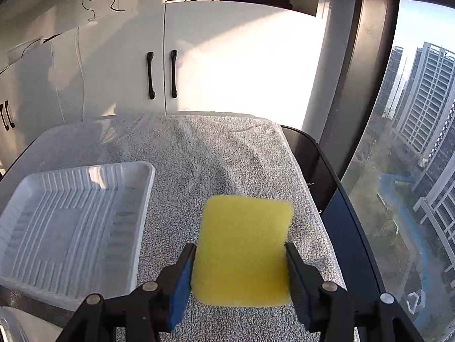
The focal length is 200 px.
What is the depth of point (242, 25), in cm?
35.1
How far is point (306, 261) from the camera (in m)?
0.20
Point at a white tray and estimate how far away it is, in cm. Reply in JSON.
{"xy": [68, 233], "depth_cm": 18.5}
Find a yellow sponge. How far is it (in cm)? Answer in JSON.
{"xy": [239, 267], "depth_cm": 10.1}
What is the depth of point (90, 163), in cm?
28.4
